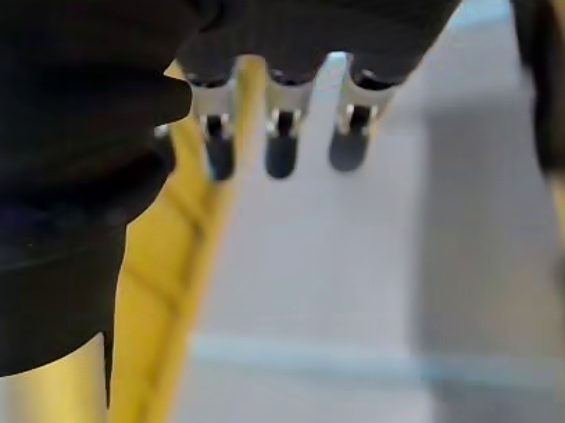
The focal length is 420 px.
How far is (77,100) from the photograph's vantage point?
5.4 cm

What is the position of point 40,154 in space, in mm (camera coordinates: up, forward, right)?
(8, 54, -33)

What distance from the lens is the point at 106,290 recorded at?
80 mm

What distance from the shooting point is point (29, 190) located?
0.057m

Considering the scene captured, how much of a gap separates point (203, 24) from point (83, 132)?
1.03 inches

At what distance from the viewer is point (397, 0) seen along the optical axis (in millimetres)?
75

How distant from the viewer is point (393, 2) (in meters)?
0.075

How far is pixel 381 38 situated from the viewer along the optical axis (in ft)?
0.277

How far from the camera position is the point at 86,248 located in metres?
0.066

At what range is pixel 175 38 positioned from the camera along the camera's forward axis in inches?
2.44

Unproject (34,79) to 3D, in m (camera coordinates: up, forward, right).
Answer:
(0.017, 0.050, -0.031)

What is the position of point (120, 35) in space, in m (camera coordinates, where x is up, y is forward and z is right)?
(0.024, 0.055, -0.022)

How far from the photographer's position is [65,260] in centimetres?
6.5
